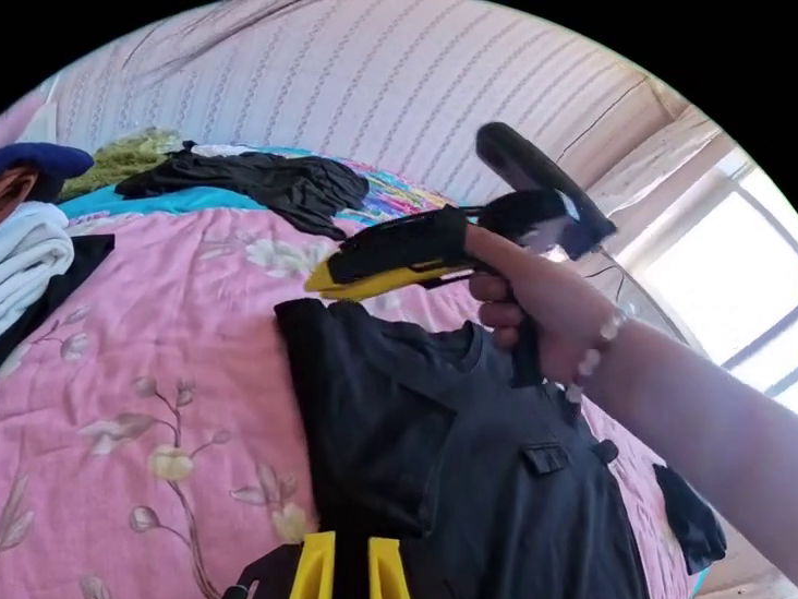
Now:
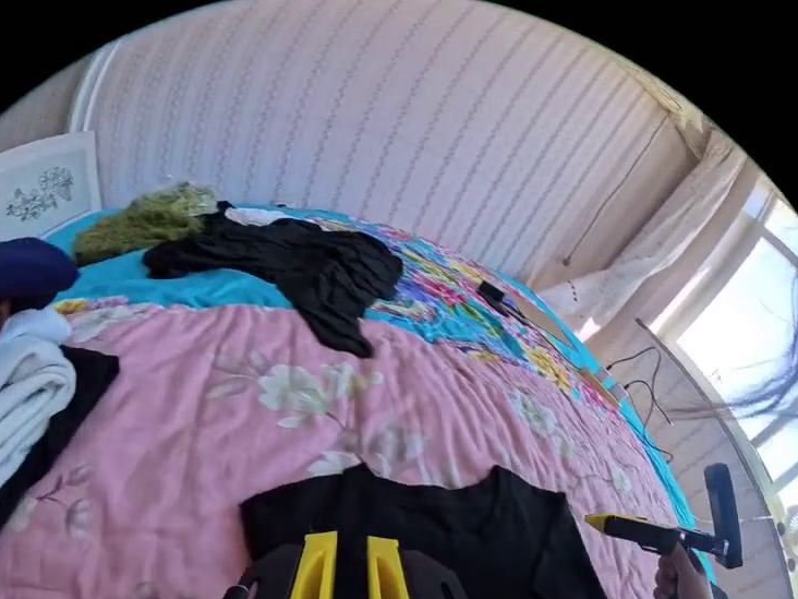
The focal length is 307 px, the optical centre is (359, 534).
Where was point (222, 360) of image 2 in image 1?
[210, 238]
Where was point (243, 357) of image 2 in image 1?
[229, 235]
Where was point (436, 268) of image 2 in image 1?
[400, 192]
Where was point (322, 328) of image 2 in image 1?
[298, 221]
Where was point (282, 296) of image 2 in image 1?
[257, 203]
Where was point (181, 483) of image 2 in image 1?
[179, 309]
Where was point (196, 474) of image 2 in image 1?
[193, 302]
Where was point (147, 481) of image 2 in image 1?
[146, 311]
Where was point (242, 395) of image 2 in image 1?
[231, 256]
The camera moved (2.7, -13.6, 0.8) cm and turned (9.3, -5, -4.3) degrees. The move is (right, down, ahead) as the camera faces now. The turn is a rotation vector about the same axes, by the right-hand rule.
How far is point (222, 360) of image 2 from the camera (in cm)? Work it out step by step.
Same point in image 1: (210, 238)
Lens distortion: too large to triangulate
Estimated depth ≈ 32.4 cm
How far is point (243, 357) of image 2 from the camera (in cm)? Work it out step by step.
Same point in image 1: (229, 235)
Lens distortion: too large to triangulate
Estimated depth ≈ 33.4 cm
